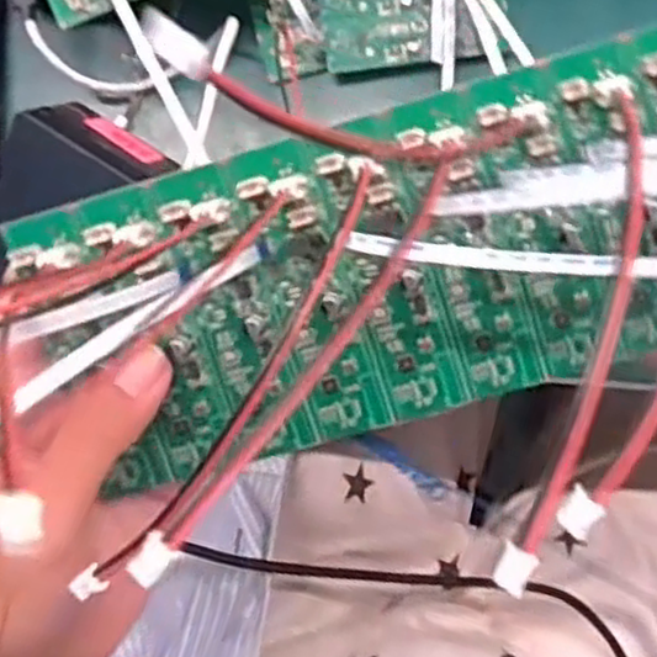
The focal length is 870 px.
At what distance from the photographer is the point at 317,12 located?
380 millimetres

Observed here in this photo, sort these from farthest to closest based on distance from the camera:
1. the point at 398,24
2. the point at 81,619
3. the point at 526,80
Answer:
the point at 398,24, the point at 81,619, the point at 526,80

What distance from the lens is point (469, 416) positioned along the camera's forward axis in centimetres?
56.6

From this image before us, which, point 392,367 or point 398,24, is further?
point 398,24

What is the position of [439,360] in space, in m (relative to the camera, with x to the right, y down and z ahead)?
(0.031, 0.009, 0.244)

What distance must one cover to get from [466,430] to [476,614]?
4.17 inches

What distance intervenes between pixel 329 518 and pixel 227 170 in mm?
326

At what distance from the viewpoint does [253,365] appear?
0.255 m

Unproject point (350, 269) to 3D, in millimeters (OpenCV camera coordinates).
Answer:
(6, -16, 241)

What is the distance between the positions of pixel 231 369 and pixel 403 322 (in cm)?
5.0

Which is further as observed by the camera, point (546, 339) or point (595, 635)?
point (595, 635)

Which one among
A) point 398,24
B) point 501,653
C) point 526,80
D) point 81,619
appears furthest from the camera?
point 501,653

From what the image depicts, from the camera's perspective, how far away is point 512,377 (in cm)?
24.1

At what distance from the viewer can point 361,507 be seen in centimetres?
53.3

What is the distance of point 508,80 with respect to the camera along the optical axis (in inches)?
8.64

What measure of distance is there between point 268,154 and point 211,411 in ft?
0.247

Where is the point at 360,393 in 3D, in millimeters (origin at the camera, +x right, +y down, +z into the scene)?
(10, 18, 250)

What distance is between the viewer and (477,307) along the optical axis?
0.780 feet

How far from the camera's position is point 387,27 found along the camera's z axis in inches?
14.81

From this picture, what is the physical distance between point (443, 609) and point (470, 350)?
338 mm

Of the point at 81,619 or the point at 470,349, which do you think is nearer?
the point at 470,349

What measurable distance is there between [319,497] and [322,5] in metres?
0.280

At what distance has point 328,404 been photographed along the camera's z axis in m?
0.253
